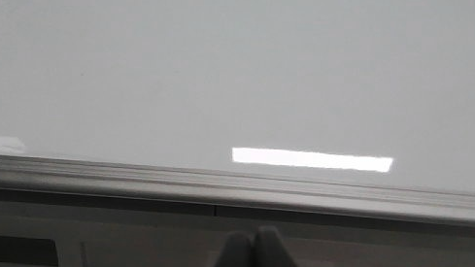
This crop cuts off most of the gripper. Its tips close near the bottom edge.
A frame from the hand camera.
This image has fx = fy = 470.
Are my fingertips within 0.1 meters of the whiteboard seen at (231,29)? No
